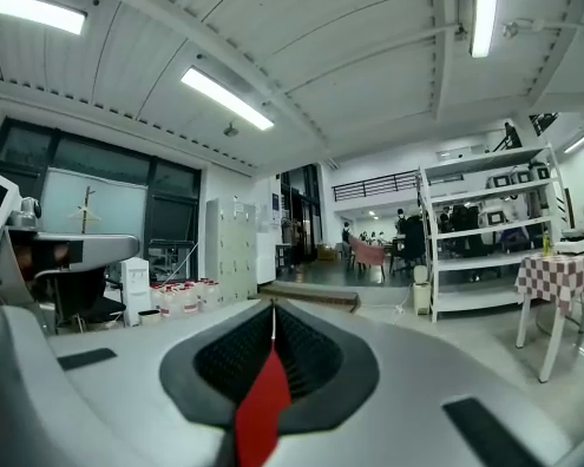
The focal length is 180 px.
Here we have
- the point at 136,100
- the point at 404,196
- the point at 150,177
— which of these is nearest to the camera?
the point at 136,100

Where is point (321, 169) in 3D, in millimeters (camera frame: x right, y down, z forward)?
(1072, -2243, 5991)

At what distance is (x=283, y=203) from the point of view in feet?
17.88

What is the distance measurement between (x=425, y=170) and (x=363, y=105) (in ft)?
4.20

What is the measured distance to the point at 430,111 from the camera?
2146 mm

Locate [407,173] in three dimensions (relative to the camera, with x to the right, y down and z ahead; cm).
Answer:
(374.2, -178.7, 503.0)

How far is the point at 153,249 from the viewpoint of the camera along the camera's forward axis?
262.9 centimetres

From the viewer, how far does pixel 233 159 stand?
11.544ft

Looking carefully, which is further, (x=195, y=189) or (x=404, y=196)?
(x=404, y=196)

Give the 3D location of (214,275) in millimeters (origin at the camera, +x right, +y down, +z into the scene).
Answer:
(-1321, 749, 2895)

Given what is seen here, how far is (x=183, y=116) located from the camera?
199.4 centimetres

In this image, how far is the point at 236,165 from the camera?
3.63 metres

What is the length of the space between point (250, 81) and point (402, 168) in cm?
544.8

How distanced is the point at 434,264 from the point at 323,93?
8.316 ft

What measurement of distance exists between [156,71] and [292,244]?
4.66m

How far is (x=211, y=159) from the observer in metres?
3.09

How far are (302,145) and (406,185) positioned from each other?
153.80 inches

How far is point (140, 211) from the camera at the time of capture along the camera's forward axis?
2.41 meters

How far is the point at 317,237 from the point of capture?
21.664ft

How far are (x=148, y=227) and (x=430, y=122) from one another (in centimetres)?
506.2

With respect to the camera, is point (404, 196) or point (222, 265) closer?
point (222, 265)

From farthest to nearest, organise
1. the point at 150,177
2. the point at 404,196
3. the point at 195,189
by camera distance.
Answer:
1. the point at 404,196
2. the point at 195,189
3. the point at 150,177

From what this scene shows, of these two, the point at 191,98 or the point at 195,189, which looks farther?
the point at 195,189
